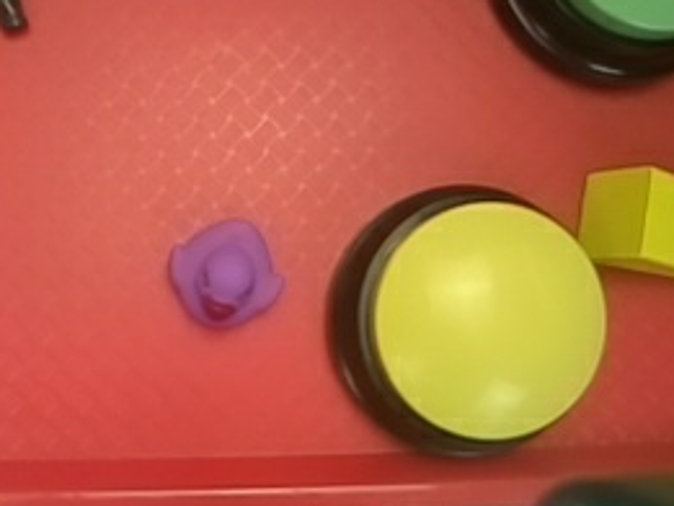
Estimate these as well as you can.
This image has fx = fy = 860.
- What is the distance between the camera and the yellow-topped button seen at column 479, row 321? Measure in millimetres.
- ~254 mm.
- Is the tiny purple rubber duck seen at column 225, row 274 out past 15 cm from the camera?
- Yes.
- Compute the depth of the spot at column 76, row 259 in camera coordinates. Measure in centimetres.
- ~27.3 cm.
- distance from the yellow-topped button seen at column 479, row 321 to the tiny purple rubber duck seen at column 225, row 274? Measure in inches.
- ~2.9 in.
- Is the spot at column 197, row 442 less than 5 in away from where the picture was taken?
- No.
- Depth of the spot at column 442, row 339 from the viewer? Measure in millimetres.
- ~253 mm.
